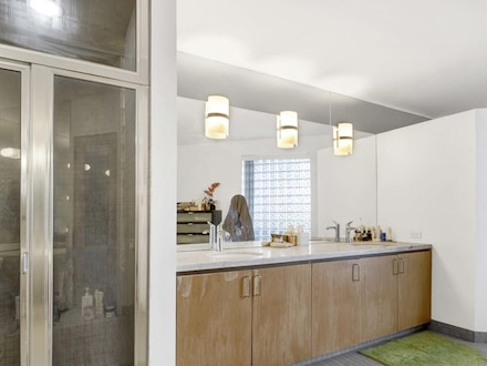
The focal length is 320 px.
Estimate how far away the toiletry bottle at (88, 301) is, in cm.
172.8
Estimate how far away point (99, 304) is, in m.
1.753
